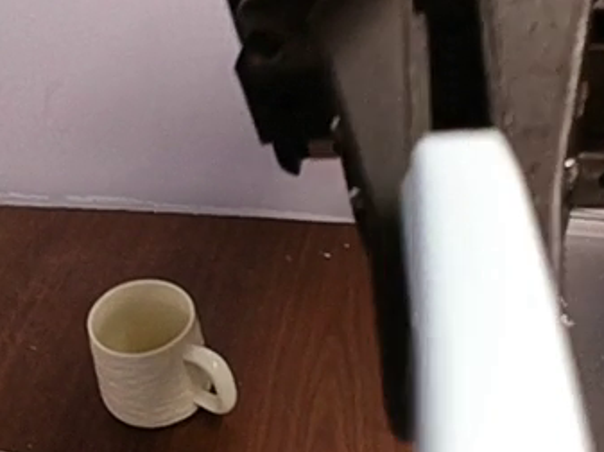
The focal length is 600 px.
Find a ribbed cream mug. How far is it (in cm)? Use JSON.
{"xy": [158, 375], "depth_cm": 44.2}
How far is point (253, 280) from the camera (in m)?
0.635
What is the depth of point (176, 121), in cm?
72.4
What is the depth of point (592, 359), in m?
0.573
